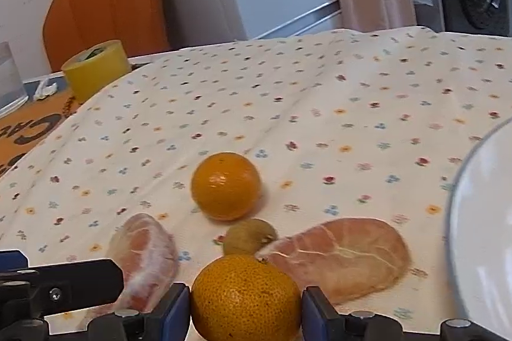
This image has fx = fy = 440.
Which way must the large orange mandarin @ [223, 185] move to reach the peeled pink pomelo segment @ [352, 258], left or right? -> Right.
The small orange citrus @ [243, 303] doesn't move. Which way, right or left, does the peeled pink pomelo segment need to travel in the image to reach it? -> Left.
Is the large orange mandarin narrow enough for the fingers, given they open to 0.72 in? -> No.
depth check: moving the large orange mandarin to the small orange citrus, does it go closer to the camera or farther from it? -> Closer.
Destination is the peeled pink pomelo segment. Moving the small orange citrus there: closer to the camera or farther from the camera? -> Farther.
